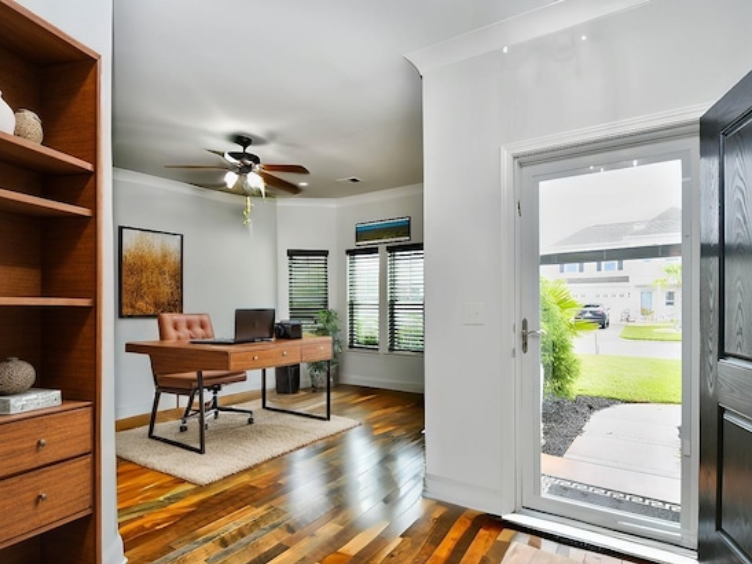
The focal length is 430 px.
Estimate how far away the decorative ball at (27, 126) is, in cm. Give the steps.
Endpoints: (29, 109), (29, 141)
Physical size ≈ 10.7 cm
Size in the image = 141 − 109 = 32 px
Distance = focal length × physical size / size in the image = 430 × 10.7 / 32 = 143.8 cm
